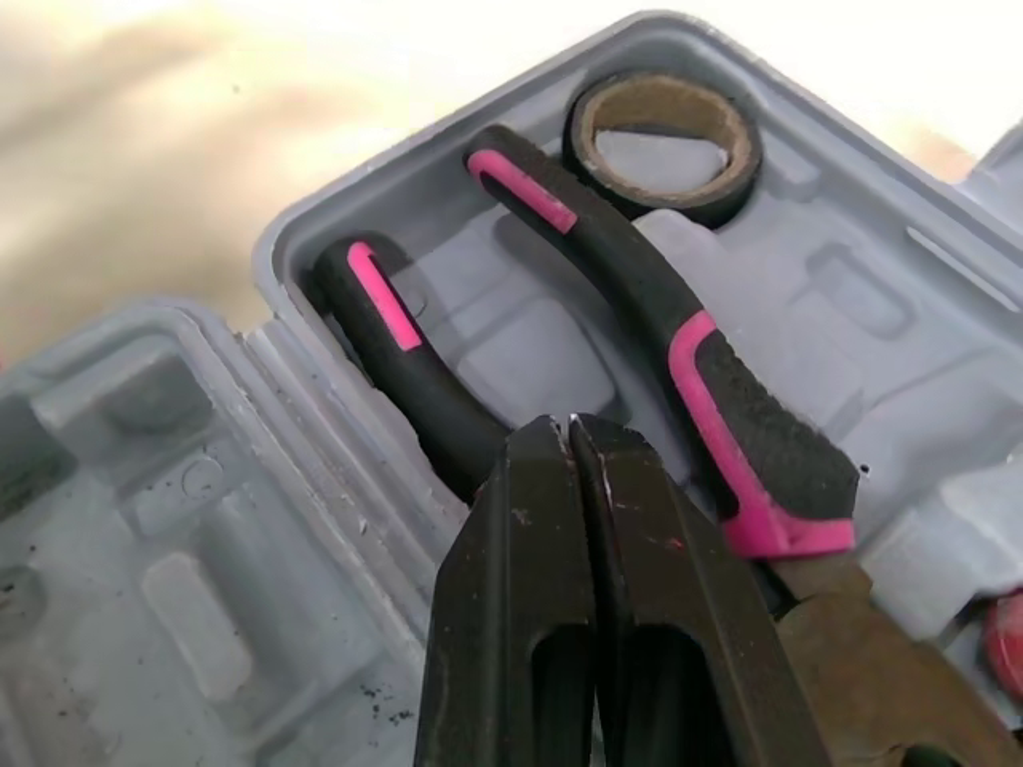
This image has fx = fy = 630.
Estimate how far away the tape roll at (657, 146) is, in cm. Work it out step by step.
Physical size: about 4.1 cm
Endpoints: (566, 135), (761, 159)
Size in pixels = sqrt((761 - 566)^2 + (159 - 135)^2) = 196 px
Distance from the camera = focal length * physical size / size in pixels = 630 * 4.1 / 196 = 13.2 cm
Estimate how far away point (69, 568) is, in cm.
10.2
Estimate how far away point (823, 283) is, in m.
0.125
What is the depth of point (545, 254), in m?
0.127
